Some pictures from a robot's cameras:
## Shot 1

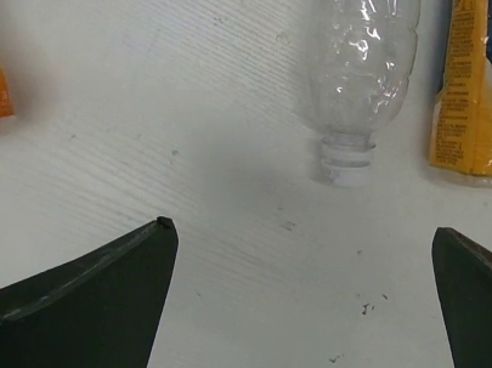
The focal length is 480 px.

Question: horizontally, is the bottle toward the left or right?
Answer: right

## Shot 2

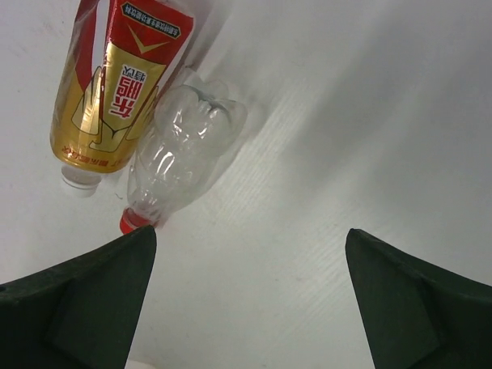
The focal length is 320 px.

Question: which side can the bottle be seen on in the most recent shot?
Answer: left

